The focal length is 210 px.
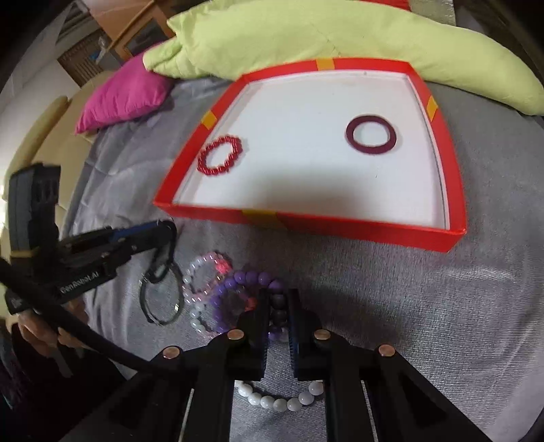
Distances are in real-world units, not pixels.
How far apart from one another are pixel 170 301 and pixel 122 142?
594 mm

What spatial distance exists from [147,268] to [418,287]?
0.254m

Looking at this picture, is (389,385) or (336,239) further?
(336,239)

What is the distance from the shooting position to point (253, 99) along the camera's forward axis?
26.5 cm

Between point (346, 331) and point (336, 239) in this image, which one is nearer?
point (346, 331)

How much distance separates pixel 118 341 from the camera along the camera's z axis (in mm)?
188

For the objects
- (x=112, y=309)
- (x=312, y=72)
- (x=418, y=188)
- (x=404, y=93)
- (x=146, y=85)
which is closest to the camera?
(x=418, y=188)

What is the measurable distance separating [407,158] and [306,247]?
0.379 feet

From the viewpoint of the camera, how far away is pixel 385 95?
0.181m

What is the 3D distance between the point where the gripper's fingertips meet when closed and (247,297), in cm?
2.4

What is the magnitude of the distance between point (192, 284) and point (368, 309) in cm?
14.2

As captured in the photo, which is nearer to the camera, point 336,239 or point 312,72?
point 336,239

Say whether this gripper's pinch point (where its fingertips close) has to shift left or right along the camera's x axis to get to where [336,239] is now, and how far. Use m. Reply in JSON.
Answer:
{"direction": "right", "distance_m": 0.041}

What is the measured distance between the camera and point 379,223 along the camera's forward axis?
11.1 centimetres

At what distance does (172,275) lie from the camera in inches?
7.29

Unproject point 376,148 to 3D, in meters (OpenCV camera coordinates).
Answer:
(0.084, -0.076, 0.149)

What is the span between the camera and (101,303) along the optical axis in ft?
0.748

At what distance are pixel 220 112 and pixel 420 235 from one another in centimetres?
28.7

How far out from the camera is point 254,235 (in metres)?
0.168

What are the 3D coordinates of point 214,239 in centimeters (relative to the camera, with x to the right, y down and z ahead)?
(-5.4, 0.0, 18.2)

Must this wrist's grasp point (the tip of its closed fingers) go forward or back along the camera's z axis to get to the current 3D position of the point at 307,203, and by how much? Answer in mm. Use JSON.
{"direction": "forward", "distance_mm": 29}

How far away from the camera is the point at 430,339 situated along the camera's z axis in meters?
0.093

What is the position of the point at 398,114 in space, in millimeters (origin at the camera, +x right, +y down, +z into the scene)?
(131, -133, 163)

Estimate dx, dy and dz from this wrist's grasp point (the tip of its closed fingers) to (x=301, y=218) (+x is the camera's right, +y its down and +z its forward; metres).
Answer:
(0.016, -0.051, 0.004)

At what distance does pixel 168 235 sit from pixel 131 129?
572 mm

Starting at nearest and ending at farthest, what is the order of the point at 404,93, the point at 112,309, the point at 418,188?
the point at 418,188
the point at 404,93
the point at 112,309

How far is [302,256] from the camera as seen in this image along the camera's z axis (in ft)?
0.479
